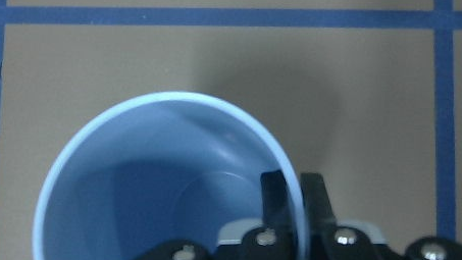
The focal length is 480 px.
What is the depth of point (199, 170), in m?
0.220
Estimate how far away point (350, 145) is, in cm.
24.7
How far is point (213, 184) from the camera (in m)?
0.228
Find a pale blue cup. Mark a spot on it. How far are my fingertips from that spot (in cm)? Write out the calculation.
Where the fingertips would meet: pixel (293, 205), depth: about 15.9 cm
Pale blue cup: pixel (130, 194), depth: about 18.8 cm
Forward = object depth - fingertip depth = 18.8 - 15.9 = 2.9 cm
Right of the fingertips: about -6.2 cm
Down from the fingertips: about 0.2 cm
Total distance = sqrt(forward^2 + right^2 + down^2) = sqrt(2.9^2 + (-6.2)^2 + 0.2^2) = 6.8 cm
